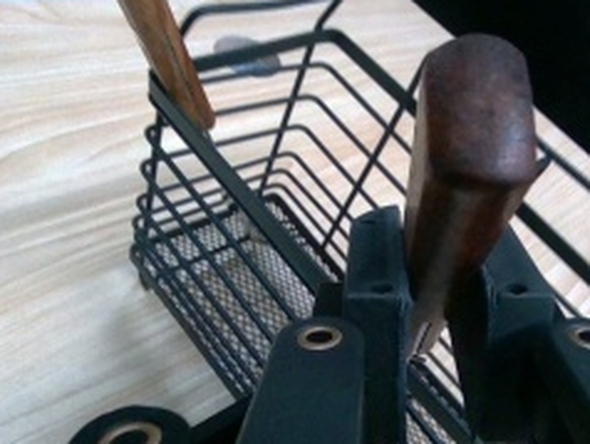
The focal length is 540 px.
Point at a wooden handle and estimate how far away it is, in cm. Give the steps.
Position in the image: (159, 35)
Edge pixels: (140, 38), (175, 20)
Size in pixels = sqrt((175 - 140)^2 + (38 - 20)^2) = 39 px
True size: about 1.0 cm
Depth = focal length * true size / size in pixels = 540 * 1.0 / 39 = 13.8 cm
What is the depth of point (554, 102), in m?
1.30
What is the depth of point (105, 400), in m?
0.21
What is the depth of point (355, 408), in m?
0.06
